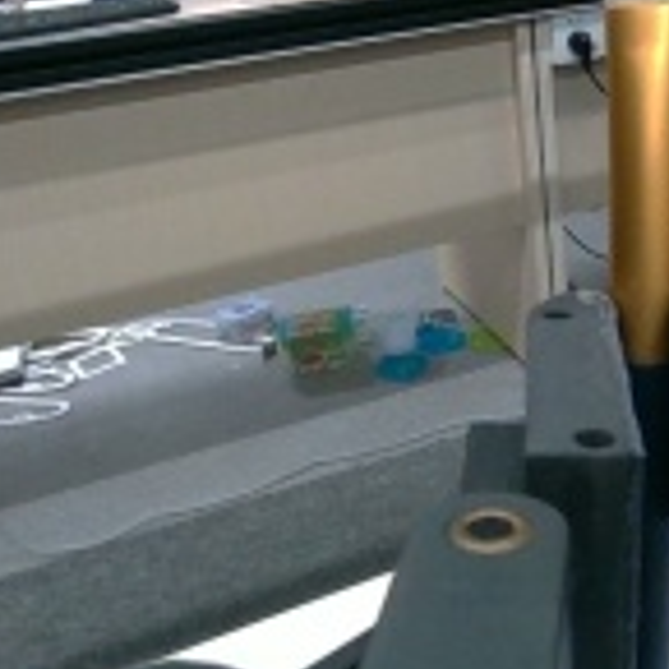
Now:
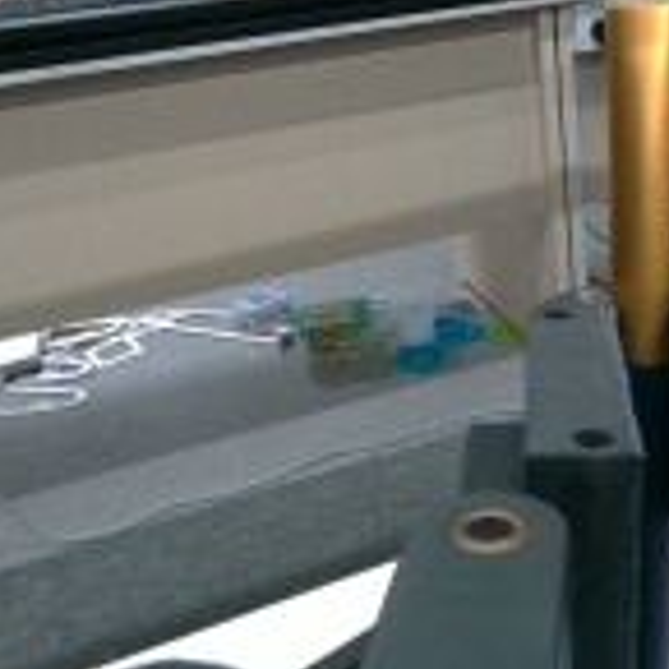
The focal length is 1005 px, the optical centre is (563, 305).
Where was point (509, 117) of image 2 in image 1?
[489, 128]
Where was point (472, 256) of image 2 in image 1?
[454, 265]
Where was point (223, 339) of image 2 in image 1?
[204, 348]
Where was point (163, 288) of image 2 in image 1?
[146, 300]
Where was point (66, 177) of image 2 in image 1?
[47, 192]
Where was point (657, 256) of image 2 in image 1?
moved
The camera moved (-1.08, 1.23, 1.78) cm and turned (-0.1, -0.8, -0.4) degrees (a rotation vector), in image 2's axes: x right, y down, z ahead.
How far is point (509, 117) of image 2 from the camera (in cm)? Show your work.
Same point in image 1: (489, 128)
Lens distortion: small
With the camera's turn undone = (489, 128) rotated by (0.1, 0.8, 0.4) degrees = (504, 126)
Disparity in y = 126 − 117 = 9 px, too small to triangulate
Depth by eye ≈ 162.5 cm
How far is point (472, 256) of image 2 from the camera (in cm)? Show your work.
Same point in image 1: (454, 265)
Lens distortion: small
With the camera's turn undone = (454, 265) rotated by (0.1, 0.8, 0.4) degrees = (468, 263)
Disparity in y = 263 − 256 = 7 px, too small to triangulate
Depth by eye ≈ 211.8 cm
